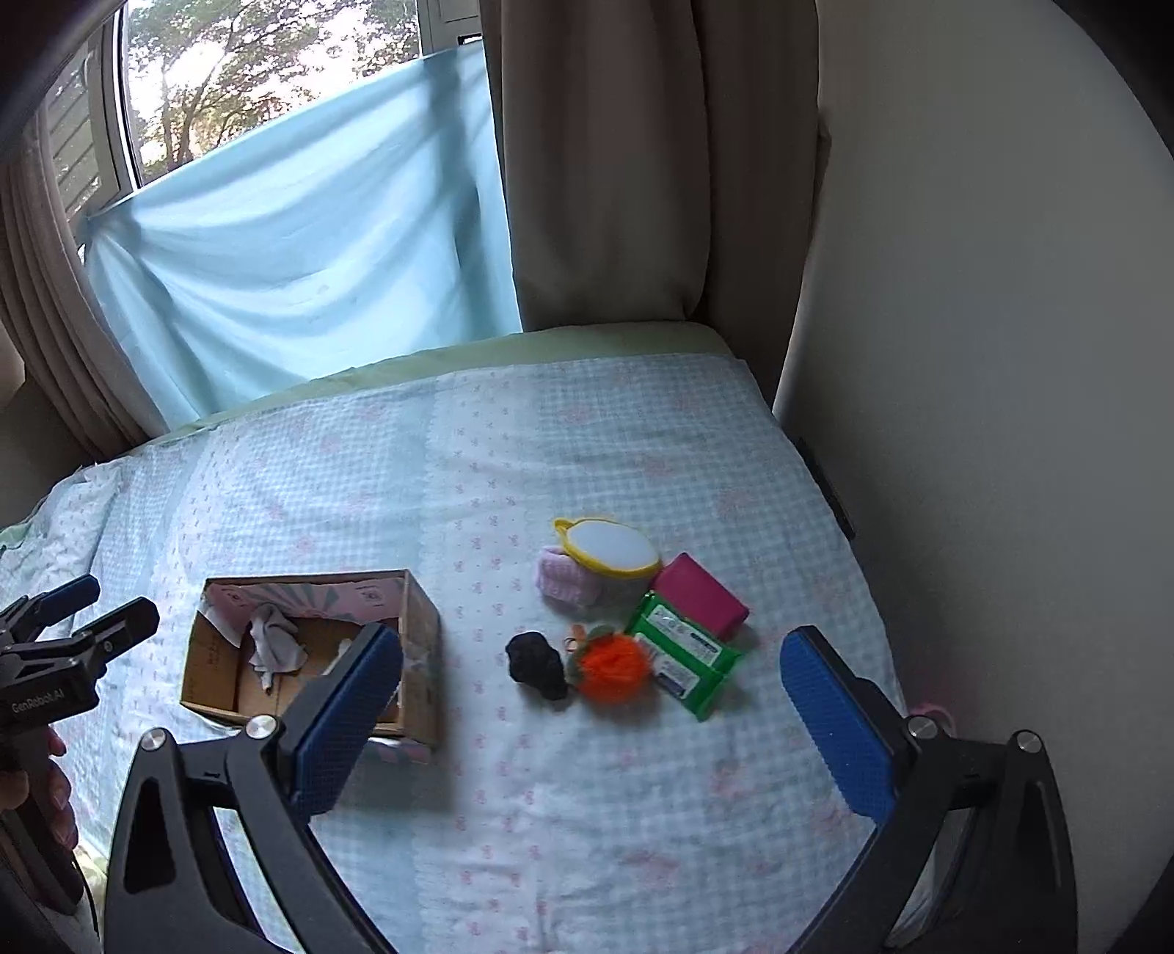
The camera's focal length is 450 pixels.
Query: What gripper opening do I need for the orange-green toy seen at [609, 667] in cm?
Result: 8.0 cm
Query: How much distance lies between the orange-green toy seen at [609, 667] and the cardboard box seen at [328, 607], point to point in cm?
Result: 33.6 cm
Query: Looking at this photo, what's the depth of the cardboard box seen at [328, 607] in cm?
Result: 46.3 cm
Query: Straight-line distance, the grey cloth seen at [658, 130] to the green packet seen at [690, 664] in cm?
Result: 76.2 cm
